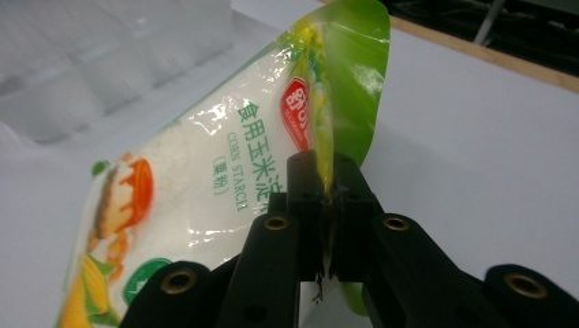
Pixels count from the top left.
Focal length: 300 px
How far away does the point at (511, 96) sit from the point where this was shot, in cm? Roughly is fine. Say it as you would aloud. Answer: twenty-seven centimetres
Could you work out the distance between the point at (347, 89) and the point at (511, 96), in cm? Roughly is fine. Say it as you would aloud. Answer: twenty-four centimetres
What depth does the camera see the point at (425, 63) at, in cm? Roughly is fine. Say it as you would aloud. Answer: thirty-one centimetres
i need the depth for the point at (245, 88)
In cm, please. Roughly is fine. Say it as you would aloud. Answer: fourteen centimetres
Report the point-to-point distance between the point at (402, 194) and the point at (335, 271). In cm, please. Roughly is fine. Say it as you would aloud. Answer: fourteen centimetres
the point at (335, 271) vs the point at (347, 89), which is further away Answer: the point at (347, 89)
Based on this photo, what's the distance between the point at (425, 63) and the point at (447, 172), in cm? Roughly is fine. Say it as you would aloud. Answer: fourteen centimetres
